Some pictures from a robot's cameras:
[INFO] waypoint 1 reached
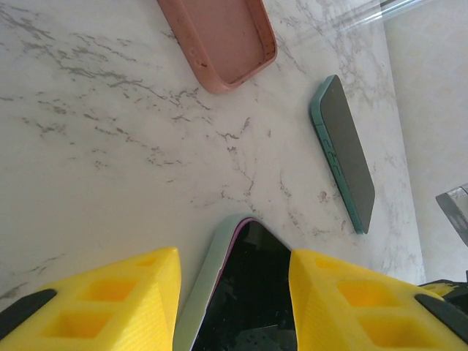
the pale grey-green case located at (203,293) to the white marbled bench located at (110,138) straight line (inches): 2.6
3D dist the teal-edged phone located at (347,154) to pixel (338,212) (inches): 2.1
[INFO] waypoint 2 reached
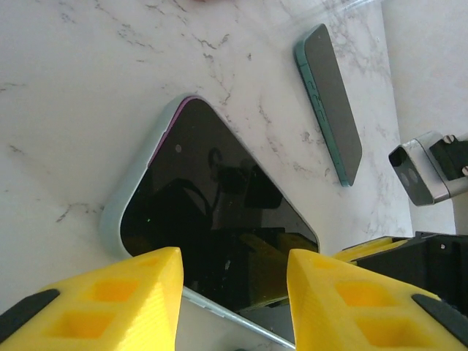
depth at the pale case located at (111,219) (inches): 3.8
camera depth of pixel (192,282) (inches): 4.4
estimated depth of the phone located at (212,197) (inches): 5.0
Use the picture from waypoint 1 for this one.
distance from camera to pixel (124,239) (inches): 3.8
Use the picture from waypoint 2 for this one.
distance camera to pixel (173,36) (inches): 5.2
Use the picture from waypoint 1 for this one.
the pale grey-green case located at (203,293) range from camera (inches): 4.2
